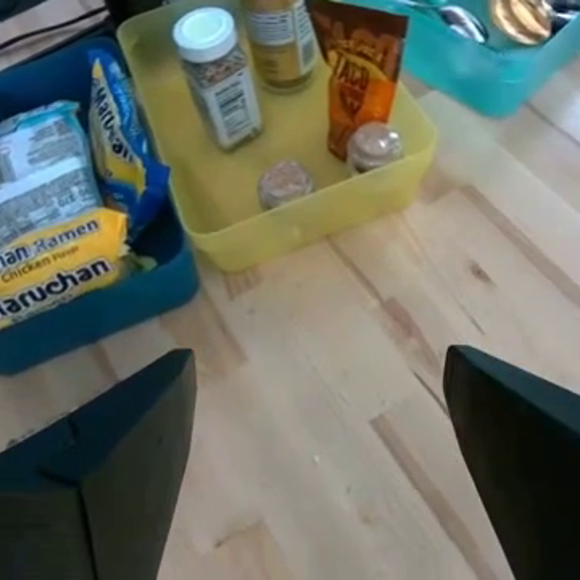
<question>To crop this photo so the orange packet at (361,33) stays in but the white-capped jar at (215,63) is cut off, which side should I trim from, right or left?</question>
<answer>Left.</answer>
<question>A gripper sweeps horizontally across the image from the left edge to the right edge. Which does it pass first, the white-capped jar or the orange packet at (361,33)?</question>
<answer>The white-capped jar.</answer>
<question>Is the teal bin at (490,73) closer to the image's left edge than to its right edge?</question>
<answer>No.</answer>
